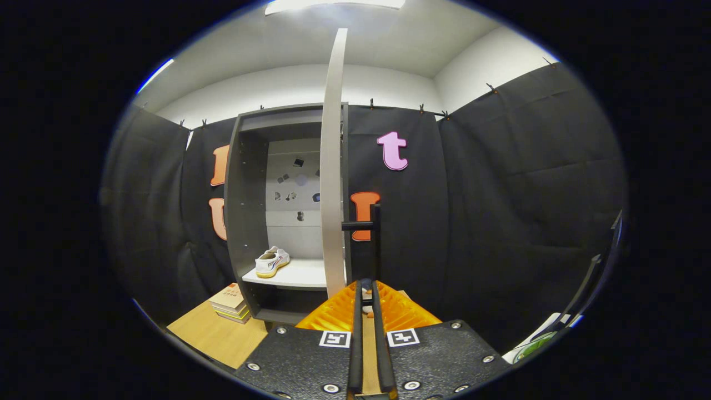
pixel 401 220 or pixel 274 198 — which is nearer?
pixel 274 198

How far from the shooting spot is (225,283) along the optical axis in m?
0.731

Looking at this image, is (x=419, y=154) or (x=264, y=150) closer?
(x=264, y=150)

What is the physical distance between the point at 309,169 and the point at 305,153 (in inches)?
3.51

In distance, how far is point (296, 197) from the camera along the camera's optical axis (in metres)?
0.719

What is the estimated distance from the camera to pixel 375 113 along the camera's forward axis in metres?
1.020

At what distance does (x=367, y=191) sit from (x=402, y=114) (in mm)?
641

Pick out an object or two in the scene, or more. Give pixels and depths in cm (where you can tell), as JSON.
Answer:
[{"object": "cabinet door", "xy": [334, 166]}, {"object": "desk", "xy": [216, 334]}, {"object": "shoe cabinet", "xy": [244, 221], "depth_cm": 53.4}, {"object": "white shelf", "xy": [302, 274], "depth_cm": 51.5}, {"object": "white shoe", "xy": [272, 262], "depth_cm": 50.7}]

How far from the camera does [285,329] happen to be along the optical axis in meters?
0.061

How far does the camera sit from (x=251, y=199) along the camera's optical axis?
591mm

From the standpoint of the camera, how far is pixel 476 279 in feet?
2.623

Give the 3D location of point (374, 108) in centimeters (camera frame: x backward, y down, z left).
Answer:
(-102.1, -73.7, -8.3)

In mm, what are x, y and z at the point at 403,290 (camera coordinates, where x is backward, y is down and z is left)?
(-951, 565, -246)

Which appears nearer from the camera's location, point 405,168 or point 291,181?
point 291,181

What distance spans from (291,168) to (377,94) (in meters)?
0.946

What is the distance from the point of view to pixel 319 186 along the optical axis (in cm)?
73.3

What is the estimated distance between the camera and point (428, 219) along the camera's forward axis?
98.6 centimetres

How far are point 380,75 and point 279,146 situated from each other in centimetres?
114.3
